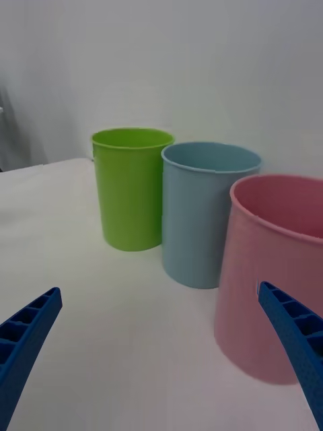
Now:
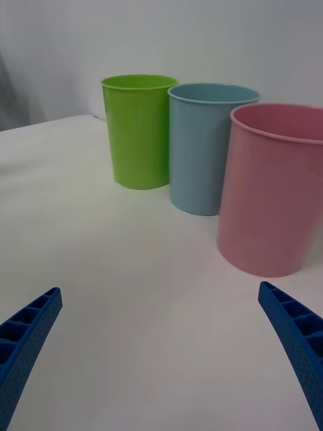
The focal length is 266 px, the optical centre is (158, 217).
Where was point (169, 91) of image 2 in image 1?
[163, 154]
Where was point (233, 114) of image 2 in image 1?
[232, 191]
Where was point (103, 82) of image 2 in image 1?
[93, 138]
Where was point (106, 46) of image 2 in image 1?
[105, 95]
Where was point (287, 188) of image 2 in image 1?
[301, 292]
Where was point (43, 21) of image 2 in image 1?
[47, 68]
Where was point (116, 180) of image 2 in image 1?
[105, 239]
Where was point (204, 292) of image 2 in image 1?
[196, 406]
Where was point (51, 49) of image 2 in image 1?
[53, 93]
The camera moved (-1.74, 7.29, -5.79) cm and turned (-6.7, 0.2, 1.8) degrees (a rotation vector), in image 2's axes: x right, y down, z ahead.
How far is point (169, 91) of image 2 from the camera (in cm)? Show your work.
Match in image 1: (163, 154)
Lens distortion: small
Without the rotation = (163, 154) rotated by (6.7, -0.2, -1.8) degrees = (160, 120)
Disparity in y = 120 − 91 = 29 px
Pixels from centre = 120 − 217 = -97 px
Depth = (focal length × move down − pixels from centre × move ahead) / disparity = (266 × 7.29 − (-97) × (-5.79)) / 29 = (1939.14 − 561.63) / 29 = 1377.51 / 29 = 47.5 cm
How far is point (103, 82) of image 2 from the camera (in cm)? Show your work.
Match in image 1: (93, 138)
Lens distortion: small
Without the rotation = (93, 138) rotated by (6.7, -0.2, -1.8) degrees = (86, 105)
Disparity in y = 105 − 82 = 23 px
Pixels from centre = 105 − 217 = -112 px
Depth = (focal length × move down − pixels from centre × move ahead) / disparity = (266 × 7.29 − (-112) × (-5.79)) / 23 = (1939.14 − 648.48) / 23 = 1290.66 / 23 = 56.1 cm
